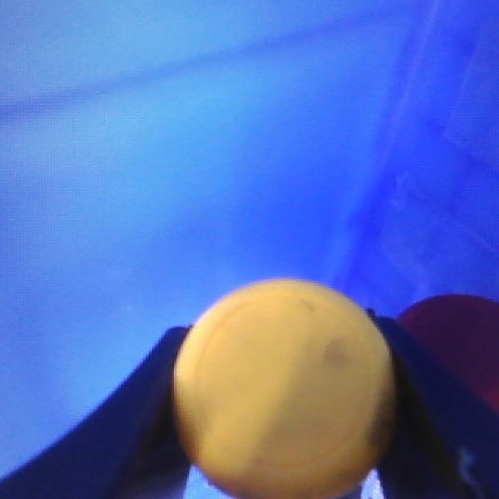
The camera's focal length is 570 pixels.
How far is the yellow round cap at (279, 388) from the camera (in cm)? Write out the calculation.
True size ≈ 3.5 cm
Edges: (174, 388), (394, 388)
Size in pixels = 394 − 174 = 220 px
Depth = focal length × true size ÷ size in pixels = 570 × 3.5 ÷ 220 = 9.1 cm
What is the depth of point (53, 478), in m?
0.066
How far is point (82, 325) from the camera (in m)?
0.128
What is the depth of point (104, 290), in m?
0.124
